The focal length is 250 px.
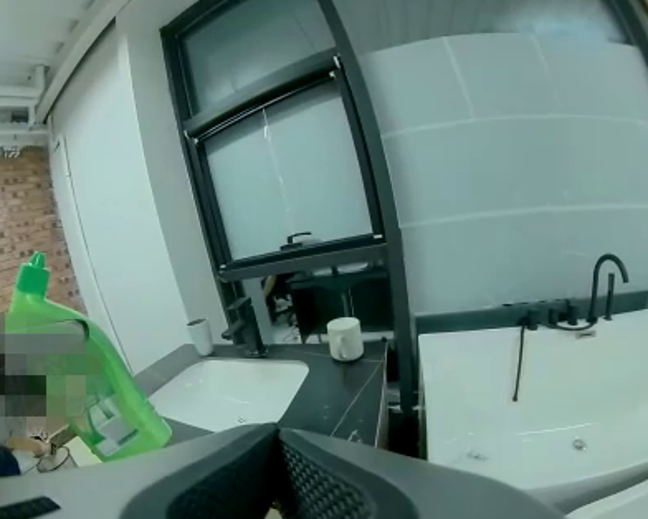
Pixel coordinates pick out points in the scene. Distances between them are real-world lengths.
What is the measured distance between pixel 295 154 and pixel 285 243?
0.43 metres

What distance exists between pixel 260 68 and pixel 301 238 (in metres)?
0.93

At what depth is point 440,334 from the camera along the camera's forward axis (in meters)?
1.03

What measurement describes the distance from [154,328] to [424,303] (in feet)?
4.71

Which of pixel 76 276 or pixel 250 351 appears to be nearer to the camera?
pixel 250 351

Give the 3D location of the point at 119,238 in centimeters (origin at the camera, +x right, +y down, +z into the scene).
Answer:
(-113.4, -15.7, 113.4)

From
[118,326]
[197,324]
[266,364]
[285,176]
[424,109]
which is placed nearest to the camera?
[266,364]

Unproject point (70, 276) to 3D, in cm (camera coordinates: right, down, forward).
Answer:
(-202.5, 6.1, 139.8)

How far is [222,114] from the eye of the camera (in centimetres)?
112.2

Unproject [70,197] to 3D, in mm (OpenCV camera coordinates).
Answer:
(-1808, -544, 1271)

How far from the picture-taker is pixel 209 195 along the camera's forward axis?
4.195 ft

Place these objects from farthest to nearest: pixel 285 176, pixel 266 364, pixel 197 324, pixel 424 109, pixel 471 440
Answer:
1. pixel 285 176
2. pixel 424 109
3. pixel 197 324
4. pixel 266 364
5. pixel 471 440

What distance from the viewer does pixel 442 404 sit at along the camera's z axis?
61.3 centimetres

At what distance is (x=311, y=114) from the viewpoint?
1.11m

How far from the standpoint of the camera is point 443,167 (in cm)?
102.3

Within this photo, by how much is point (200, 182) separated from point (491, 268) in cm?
148.9

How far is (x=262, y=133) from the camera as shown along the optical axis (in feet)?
3.87

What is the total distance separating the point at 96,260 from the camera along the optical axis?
127.2 cm

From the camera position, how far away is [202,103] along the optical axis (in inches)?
49.78

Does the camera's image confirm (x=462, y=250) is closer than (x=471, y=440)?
No

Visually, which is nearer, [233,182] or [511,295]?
[511,295]

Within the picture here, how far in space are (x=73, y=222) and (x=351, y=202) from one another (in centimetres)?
195.0

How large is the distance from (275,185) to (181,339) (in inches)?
36.72
